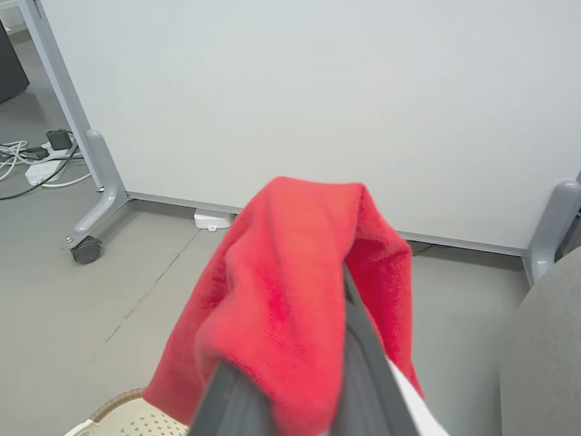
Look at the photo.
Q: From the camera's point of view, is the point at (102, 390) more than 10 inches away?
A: yes
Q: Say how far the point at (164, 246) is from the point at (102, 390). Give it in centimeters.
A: 35.3
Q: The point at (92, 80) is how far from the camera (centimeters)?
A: 76.0
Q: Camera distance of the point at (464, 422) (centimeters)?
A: 53.0
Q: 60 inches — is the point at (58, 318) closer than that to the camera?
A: yes
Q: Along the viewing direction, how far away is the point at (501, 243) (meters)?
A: 0.701
